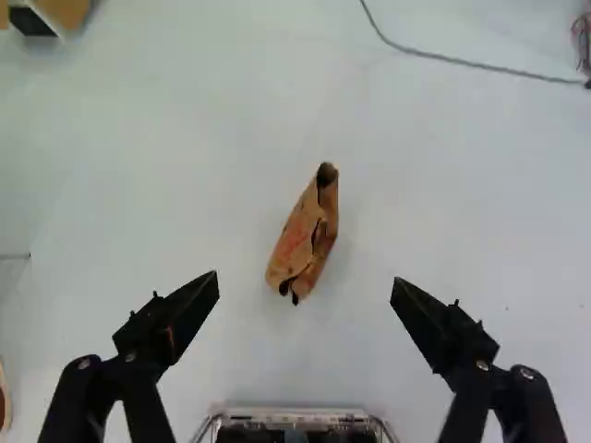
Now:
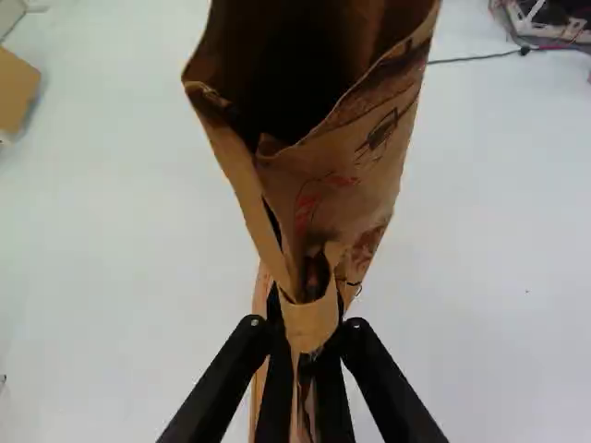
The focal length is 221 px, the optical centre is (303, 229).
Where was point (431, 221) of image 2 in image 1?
[442, 221]
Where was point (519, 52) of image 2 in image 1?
[584, 84]
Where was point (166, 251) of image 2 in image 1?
[196, 182]
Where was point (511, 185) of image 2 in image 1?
[528, 211]
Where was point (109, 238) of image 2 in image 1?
[146, 156]
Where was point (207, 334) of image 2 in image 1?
[216, 263]
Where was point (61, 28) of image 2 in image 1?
out of view
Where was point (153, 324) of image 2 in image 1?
[172, 242]
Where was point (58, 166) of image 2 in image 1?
[109, 74]
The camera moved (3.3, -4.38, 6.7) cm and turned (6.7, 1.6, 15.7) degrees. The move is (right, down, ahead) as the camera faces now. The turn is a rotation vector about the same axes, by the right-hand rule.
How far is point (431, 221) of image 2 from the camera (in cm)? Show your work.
Match in image 1: (442, 221)
Lens distortion: small
Without the rotation = (442, 221) rotated by (-6.7, -1.6, -15.7) degrees = (429, 211)
Disparity in y = 211 − 221 = -10 px
Pixels from centre = 211 − 229 = -18 px
Depth = (focal length × move down − pixels from centre × move ahead) ÷ disparity = (221 × (-4.38) − (-18) × 6.7) ÷ (-10) = (-967.98 − (-120.6)) ÷ (-10) = -847.38 ÷ (-10) = 84.7 cm
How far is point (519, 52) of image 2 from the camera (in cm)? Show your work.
Match in image 1: (584, 84)
Lens distortion: too large to triangulate
Depth ≈ 111.4 cm
